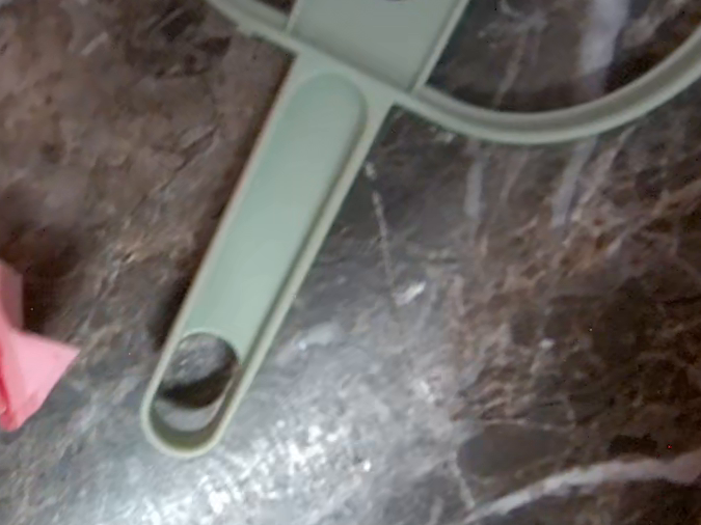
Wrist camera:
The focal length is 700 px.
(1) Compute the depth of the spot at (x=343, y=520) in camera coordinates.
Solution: It's 0.161 m away.
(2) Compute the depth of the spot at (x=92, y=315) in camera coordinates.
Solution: It's 0.139 m away.
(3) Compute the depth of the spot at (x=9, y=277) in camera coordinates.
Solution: It's 0.123 m away.
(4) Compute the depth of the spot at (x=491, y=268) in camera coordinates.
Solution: It's 0.147 m away.
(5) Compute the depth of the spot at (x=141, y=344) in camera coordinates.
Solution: It's 0.143 m away.
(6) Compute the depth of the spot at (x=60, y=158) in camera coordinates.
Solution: It's 0.128 m away.
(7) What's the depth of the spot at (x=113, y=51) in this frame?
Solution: It's 0.124 m away.
